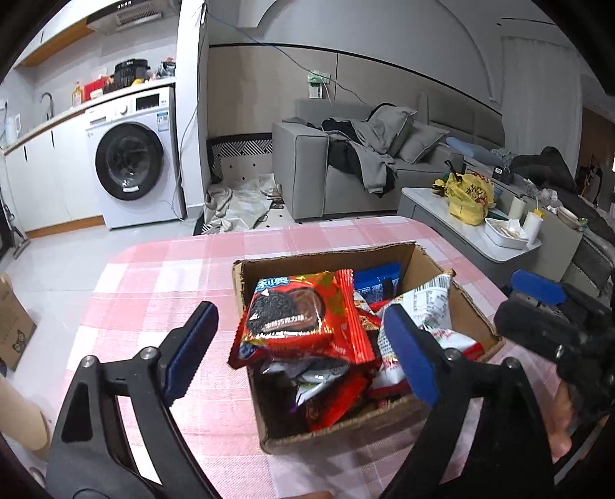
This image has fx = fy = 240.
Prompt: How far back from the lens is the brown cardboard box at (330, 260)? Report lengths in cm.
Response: About 29cm.

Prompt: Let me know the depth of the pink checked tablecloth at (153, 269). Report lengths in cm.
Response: About 44cm.

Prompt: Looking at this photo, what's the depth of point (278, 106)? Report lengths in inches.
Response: About 88in.

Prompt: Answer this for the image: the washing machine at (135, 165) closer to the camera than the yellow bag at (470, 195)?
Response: No.

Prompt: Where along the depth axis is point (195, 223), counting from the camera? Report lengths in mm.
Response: About 1934mm.

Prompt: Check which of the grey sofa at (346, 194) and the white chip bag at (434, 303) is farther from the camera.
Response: The grey sofa.

